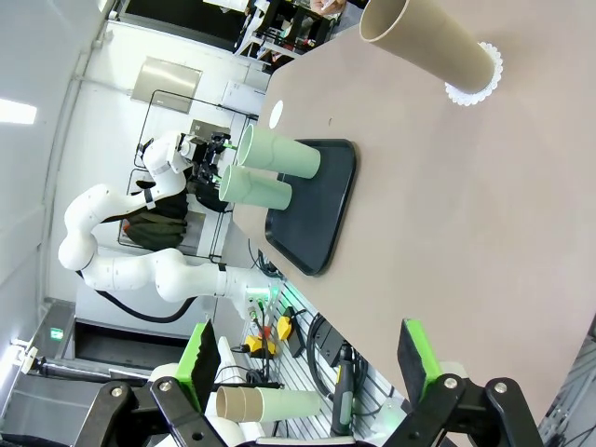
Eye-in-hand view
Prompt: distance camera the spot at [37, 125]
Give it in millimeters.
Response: Close to 2586 mm.

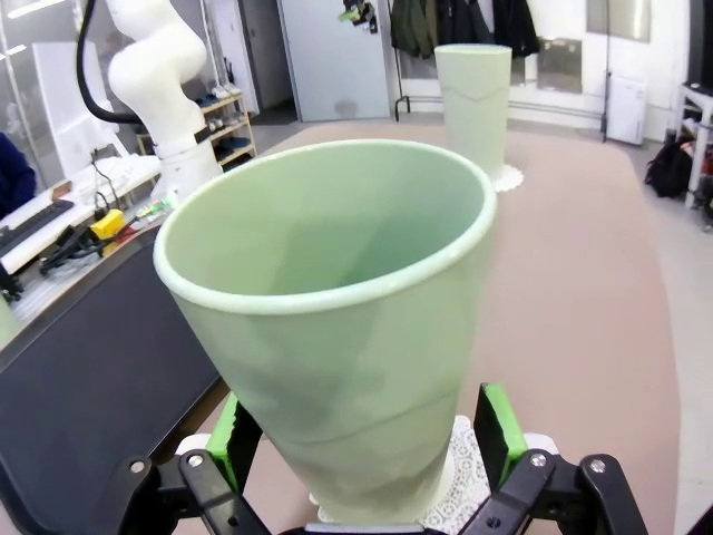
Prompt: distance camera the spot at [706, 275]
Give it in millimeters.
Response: Close to 1447 mm.

